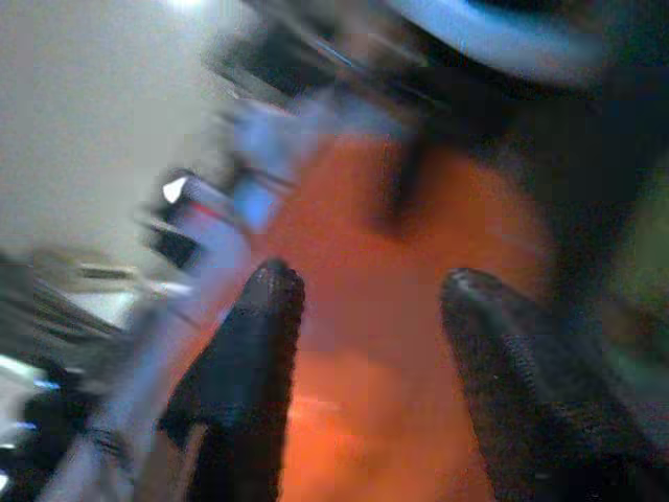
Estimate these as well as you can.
distance from camera to pixel (170, 213): 58.7 centimeters
pixel (240, 195) → pixel (128, 484) length: 38.7 centimeters
pixel (508, 424)-pixel (128, 484) closer to camera: pixel (508, 424)
depth to pixel (240, 195): 53.8 centimeters
pixel (293, 348) distance from lens: 8.2 centimeters
pixel (465, 338) compared to pixel (244, 365), nearer: pixel (244, 365)
